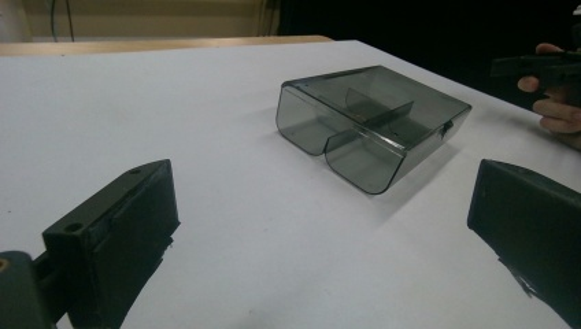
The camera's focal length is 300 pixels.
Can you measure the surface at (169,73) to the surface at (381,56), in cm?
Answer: About 46.9 centimetres apart.
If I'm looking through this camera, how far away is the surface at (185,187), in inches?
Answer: 7.9 inches or so.
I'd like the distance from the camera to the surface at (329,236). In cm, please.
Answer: It's about 19.3 centimetres away.
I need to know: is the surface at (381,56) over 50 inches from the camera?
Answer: Nope
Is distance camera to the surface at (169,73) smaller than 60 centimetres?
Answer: Yep
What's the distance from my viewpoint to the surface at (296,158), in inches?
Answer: It's about 10.2 inches away.
